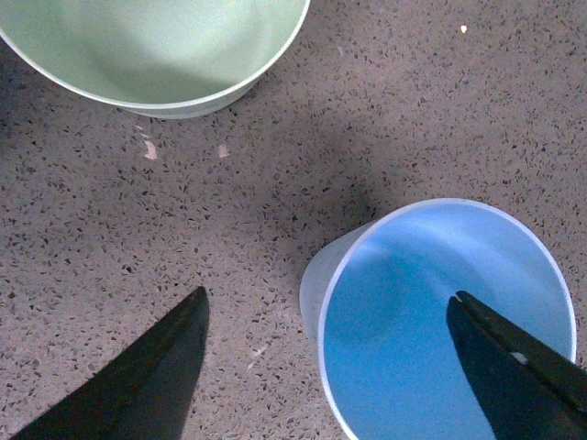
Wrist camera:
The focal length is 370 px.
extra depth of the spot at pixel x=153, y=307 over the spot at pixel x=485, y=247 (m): 0.04
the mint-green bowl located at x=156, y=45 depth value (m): 0.17
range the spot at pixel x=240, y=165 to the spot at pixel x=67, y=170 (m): 0.08
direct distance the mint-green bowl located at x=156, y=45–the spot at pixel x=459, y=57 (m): 0.16
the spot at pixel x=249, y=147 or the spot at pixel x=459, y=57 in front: spot at pixel x=249, y=147
